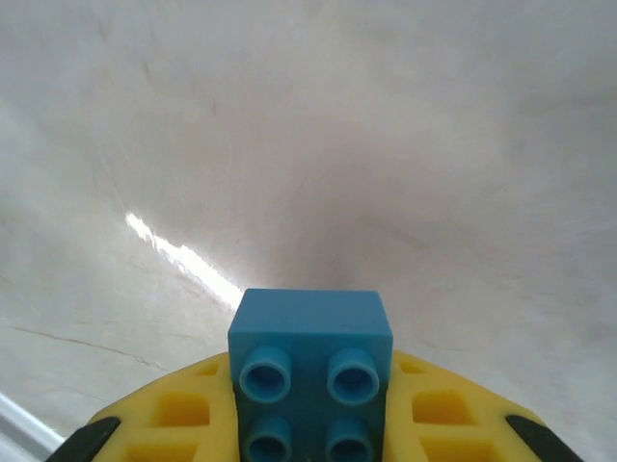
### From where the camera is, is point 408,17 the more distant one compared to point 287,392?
Yep

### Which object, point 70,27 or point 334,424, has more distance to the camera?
point 70,27

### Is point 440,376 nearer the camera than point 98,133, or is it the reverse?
The closer one is point 440,376.

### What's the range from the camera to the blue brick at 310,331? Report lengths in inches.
Depth: 2.8 inches.

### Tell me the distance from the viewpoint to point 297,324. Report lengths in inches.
Estimated at 2.9 inches.

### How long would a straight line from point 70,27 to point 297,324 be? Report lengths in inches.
Somewhere around 5.6 inches.

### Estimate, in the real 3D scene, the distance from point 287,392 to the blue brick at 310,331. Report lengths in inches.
Approximately 0.5 inches.

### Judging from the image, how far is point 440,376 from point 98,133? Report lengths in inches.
Just about 5.6 inches.

